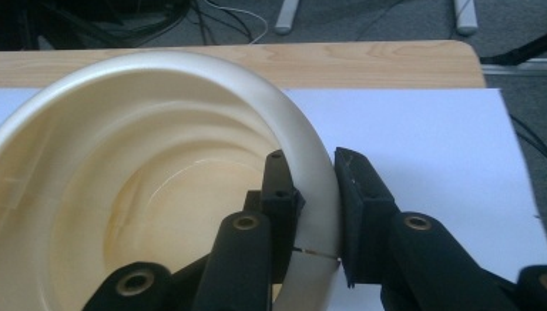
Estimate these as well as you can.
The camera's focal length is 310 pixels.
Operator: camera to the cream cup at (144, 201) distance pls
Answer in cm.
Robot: 16.4 cm
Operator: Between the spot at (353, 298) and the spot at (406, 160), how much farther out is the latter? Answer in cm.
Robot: 4.9 cm
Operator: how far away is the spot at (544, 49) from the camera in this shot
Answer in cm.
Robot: 98.6 cm
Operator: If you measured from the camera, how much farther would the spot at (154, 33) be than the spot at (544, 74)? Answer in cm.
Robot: 48.5 cm
